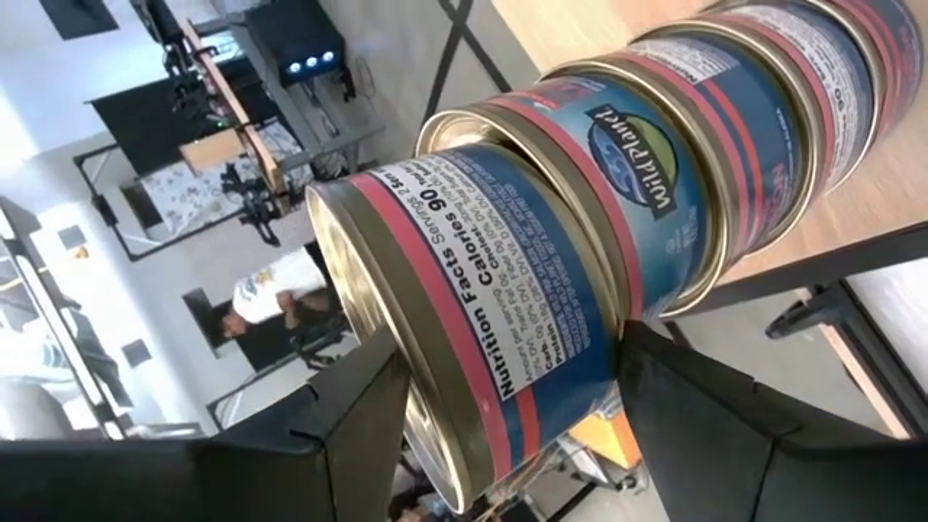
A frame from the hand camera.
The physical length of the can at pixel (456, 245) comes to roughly three inches.
